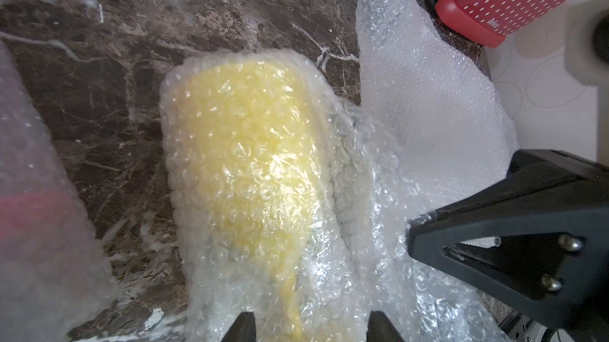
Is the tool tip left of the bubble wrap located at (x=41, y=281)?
No.
